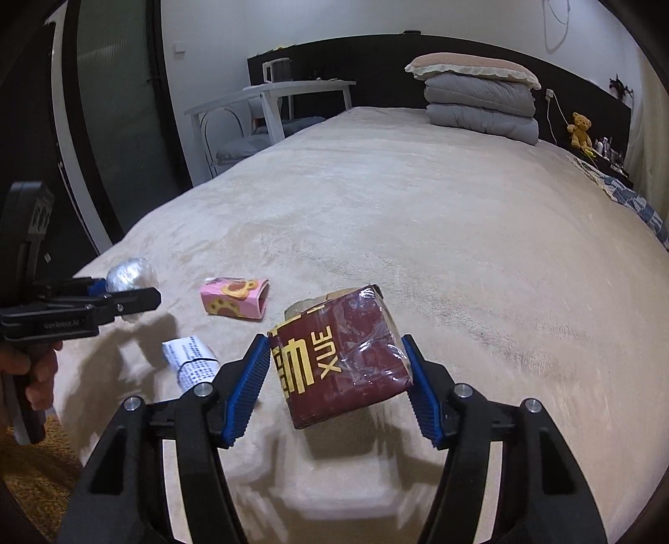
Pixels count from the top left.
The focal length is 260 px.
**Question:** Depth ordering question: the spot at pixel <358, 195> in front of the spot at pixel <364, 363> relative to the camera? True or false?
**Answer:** False.

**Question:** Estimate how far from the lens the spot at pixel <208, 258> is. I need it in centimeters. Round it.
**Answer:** About 29 centimeters.

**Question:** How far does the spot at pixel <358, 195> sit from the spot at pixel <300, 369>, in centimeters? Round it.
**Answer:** About 33 centimeters.

